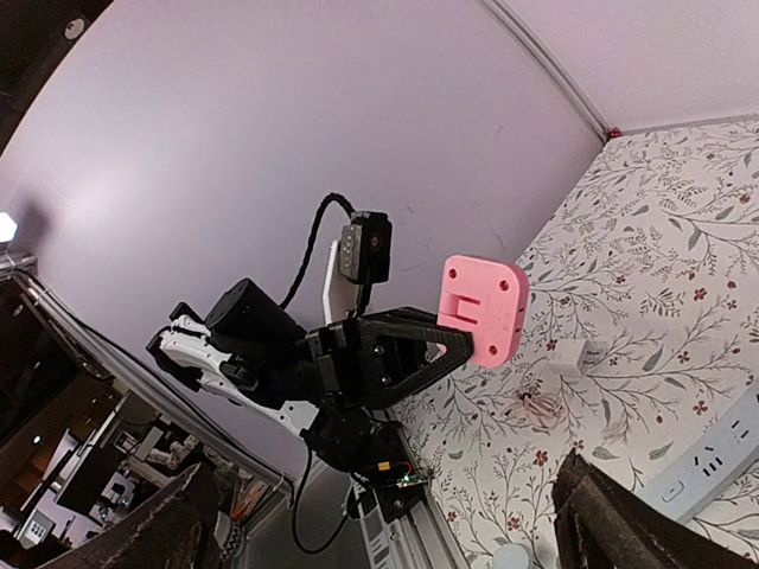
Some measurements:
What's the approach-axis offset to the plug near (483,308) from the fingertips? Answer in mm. 145mm
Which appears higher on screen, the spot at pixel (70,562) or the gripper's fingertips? the gripper's fingertips
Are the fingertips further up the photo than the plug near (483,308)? no
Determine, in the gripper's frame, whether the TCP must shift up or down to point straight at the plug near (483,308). down
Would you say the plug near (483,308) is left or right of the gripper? right
